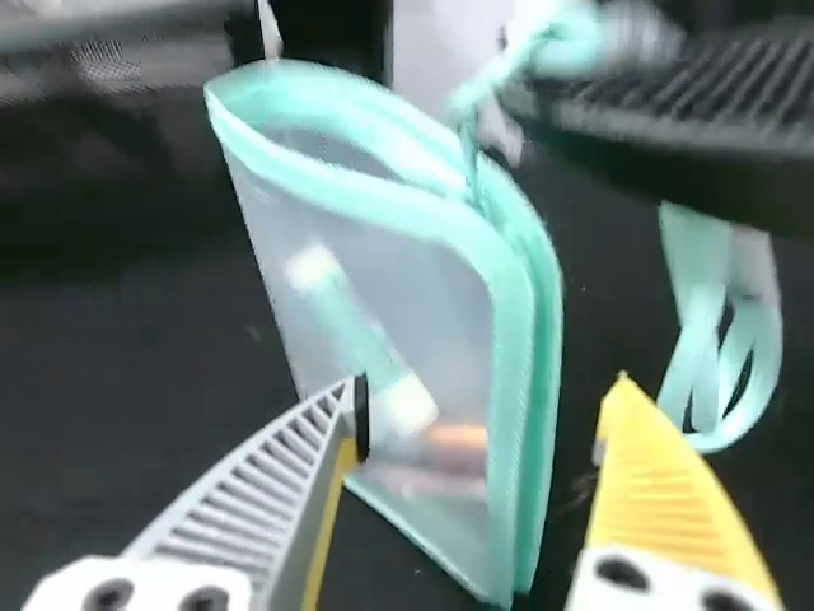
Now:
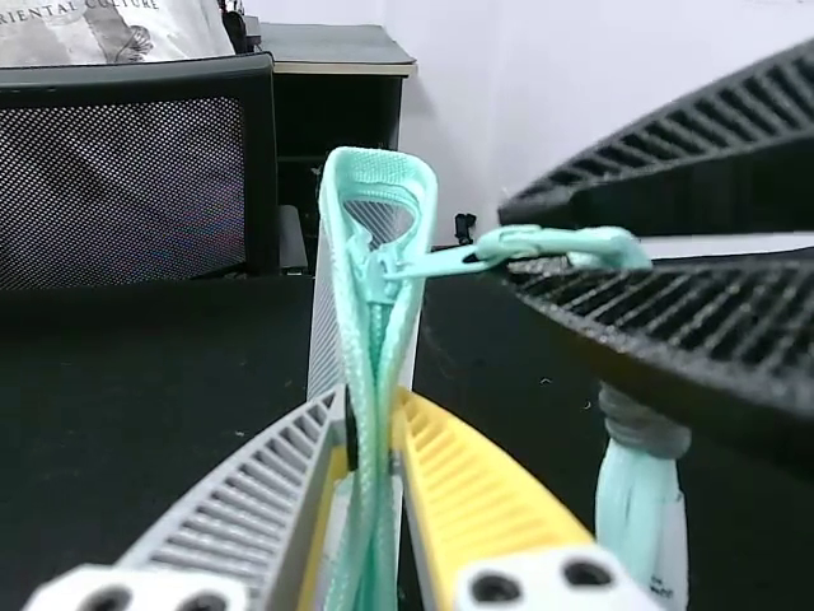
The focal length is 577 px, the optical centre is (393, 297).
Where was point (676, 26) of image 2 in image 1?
out of view
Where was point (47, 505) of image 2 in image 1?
[78, 421]
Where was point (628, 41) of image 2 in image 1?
out of view
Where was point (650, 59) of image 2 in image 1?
out of view
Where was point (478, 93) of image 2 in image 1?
out of view
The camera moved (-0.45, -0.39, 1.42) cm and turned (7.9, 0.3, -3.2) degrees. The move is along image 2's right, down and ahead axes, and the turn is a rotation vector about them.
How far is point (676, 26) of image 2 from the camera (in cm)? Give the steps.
In image 1: out of view, so can't triangulate
Depth by eye ≈ 100.9 cm
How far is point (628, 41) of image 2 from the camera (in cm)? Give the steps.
In image 1: out of view, so can't triangulate
Depth by eye ≈ 112.4 cm
